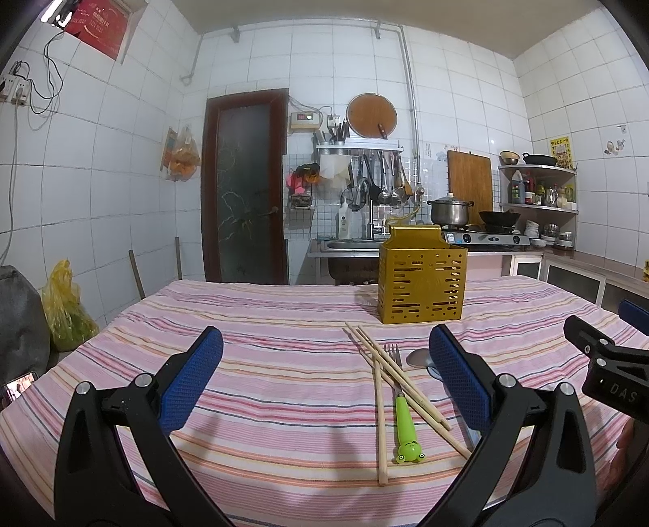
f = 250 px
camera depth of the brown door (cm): 170.2
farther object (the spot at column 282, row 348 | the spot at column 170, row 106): spot at column 170, row 106
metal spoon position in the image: column 420, row 358
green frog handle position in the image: column 406, row 422
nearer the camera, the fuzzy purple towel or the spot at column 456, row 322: fuzzy purple towel not found
